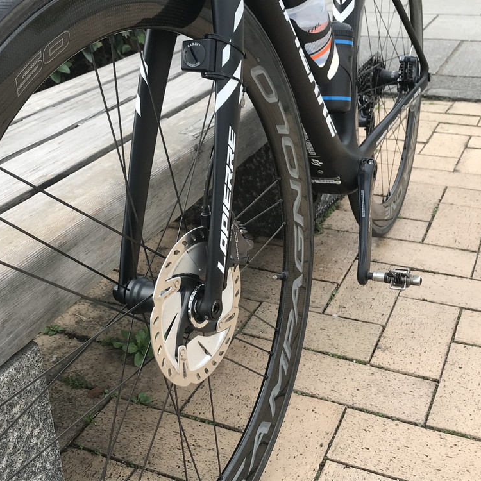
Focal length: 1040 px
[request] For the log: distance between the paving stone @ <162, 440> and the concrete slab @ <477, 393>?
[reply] Approximately 17.2 inches
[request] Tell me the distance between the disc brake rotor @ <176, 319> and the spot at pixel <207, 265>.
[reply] Approximately 2.5 inches
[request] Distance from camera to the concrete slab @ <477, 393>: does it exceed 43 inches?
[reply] Yes
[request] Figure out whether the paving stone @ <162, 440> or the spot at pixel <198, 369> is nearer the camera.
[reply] The spot at pixel <198, 369>
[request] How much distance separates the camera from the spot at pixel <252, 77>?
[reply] Approximately 44.2 inches
